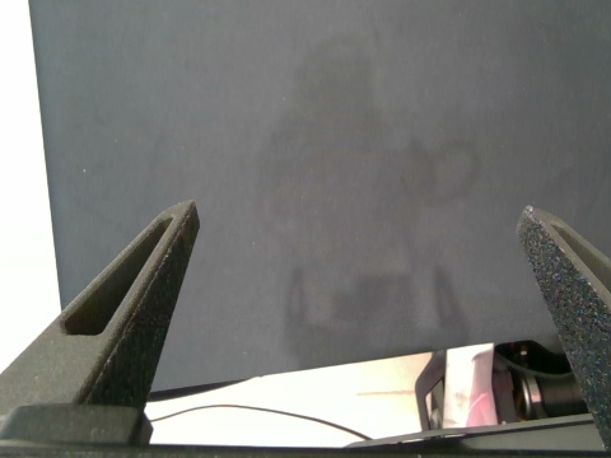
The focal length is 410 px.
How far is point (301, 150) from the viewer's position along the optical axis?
1.076ft

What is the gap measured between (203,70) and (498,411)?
2.682 ft

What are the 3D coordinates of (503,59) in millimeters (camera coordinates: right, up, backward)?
(153, 131, -309)

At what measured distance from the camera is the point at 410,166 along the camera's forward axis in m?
0.314

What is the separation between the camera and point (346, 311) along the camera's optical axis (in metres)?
0.314

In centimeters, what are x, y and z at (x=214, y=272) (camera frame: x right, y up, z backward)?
(-7.2, -3.5, -33.1)

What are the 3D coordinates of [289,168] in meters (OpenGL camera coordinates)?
(-0.012, 0.048, -0.328)

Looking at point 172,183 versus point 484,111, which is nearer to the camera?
point 484,111

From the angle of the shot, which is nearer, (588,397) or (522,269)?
(588,397)

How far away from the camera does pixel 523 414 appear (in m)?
0.795

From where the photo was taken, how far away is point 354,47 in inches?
12.88

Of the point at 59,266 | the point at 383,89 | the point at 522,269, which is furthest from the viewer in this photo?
the point at 59,266

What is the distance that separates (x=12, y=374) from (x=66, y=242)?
1.044 feet

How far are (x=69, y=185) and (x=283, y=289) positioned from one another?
0.202 metres

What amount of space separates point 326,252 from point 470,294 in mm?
112

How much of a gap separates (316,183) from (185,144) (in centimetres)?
11.3

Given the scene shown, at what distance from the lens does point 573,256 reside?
0.096 meters

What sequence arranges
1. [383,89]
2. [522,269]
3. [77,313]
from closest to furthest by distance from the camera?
1. [77,313]
2. [522,269]
3. [383,89]

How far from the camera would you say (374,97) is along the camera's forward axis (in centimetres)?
32.2

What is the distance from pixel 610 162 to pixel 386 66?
182mm

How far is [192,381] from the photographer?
32.8cm

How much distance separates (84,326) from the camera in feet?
0.271

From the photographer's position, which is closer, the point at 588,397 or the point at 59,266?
the point at 588,397
